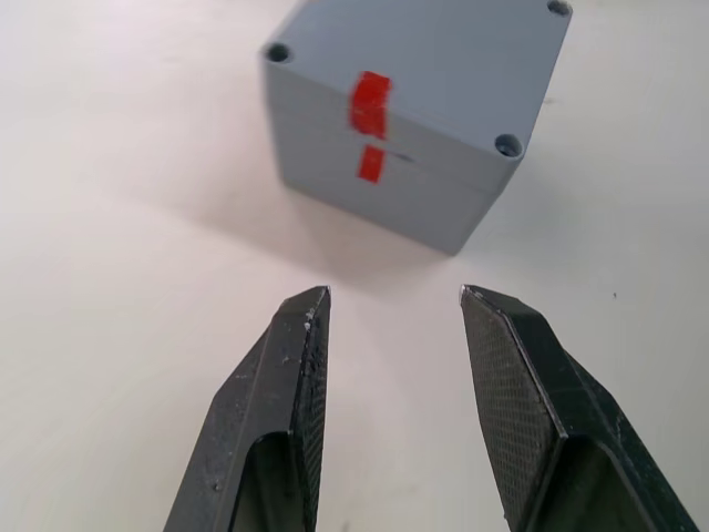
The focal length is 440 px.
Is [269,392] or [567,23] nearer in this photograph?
[269,392]

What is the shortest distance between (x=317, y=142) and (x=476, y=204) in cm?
5.4

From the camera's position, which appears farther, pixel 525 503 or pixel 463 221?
pixel 463 221

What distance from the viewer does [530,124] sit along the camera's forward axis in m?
0.120

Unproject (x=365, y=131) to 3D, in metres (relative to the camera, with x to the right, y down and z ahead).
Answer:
(0.002, -0.038, 0.126)

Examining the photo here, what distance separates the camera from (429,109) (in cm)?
11.9

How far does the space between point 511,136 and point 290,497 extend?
10.1 centimetres

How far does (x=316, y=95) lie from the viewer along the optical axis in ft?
0.403

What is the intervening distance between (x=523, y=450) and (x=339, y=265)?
0.105m

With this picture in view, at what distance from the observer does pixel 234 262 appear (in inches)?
6.33

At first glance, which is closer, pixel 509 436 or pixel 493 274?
pixel 509 436

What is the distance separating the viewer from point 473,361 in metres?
0.095

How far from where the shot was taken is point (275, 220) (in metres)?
0.169

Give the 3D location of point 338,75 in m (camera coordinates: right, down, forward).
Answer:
(-0.005, -0.052, 0.121)

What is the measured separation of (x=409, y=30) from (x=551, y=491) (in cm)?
12.7

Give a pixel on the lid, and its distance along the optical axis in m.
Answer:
[438, 62], 0.128 m

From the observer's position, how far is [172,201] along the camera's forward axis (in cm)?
16.9

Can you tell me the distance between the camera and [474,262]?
16.6cm
